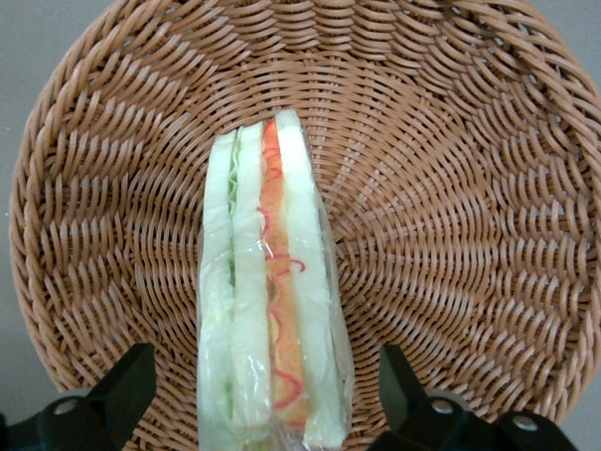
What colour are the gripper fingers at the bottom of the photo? Black
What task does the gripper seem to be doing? Picking up or placing a wrapped sandwich
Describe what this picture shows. A plastic-wrapped sandwich with green and orange fillings lies in a round brown woven basket, with two black gripper fingers at the bottom of the view.
How far back from the lens is pixel (574, 398)? Give it in centimeters. 18.5 cm
More than 38 cm between the camera and pixel (222, 241)? (yes/no) No
